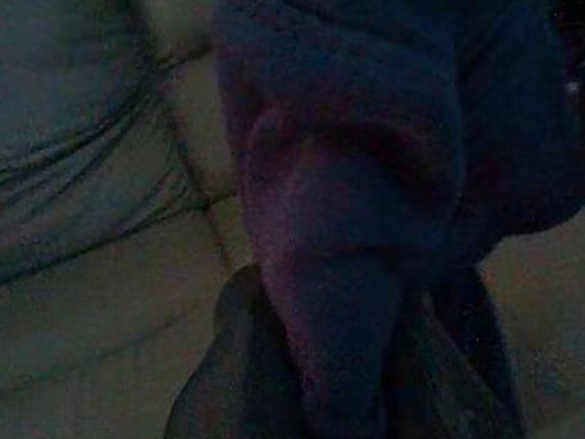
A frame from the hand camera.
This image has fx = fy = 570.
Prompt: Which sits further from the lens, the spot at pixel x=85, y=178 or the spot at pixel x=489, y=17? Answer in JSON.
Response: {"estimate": "spot at pixel x=85, y=178"}

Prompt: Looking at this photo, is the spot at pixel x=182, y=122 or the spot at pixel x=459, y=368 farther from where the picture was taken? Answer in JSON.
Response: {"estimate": "spot at pixel x=182, y=122"}

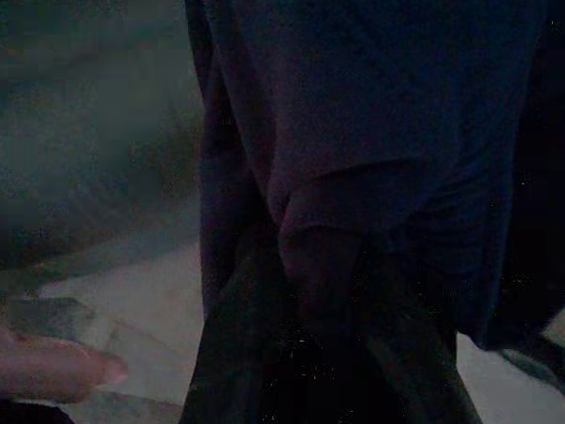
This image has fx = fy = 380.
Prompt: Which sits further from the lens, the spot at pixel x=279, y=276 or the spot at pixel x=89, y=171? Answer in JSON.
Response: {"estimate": "spot at pixel x=89, y=171"}

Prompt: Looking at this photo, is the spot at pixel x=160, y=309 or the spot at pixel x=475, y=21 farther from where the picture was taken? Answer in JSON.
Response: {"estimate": "spot at pixel x=160, y=309"}

